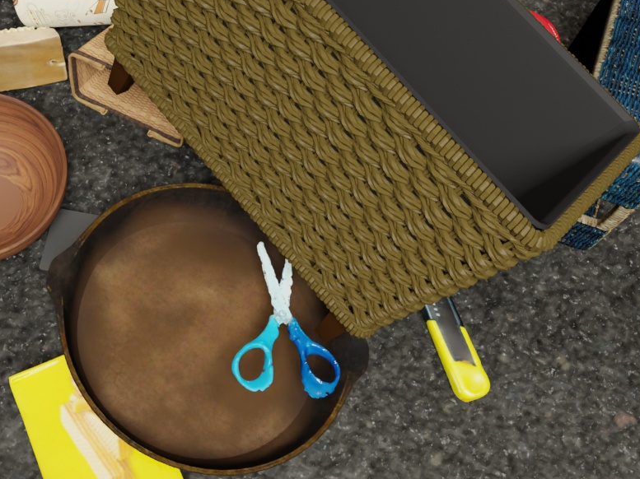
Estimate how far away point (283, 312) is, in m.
0.559
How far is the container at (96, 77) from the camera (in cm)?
66.8
